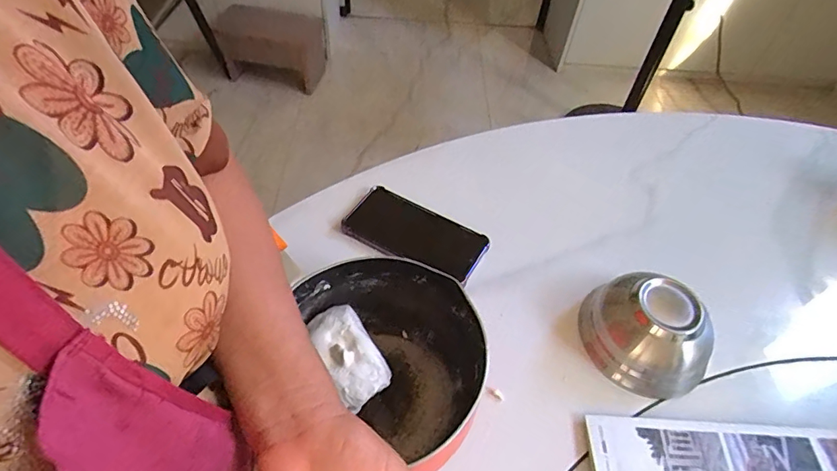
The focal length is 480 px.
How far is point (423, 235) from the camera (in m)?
0.542
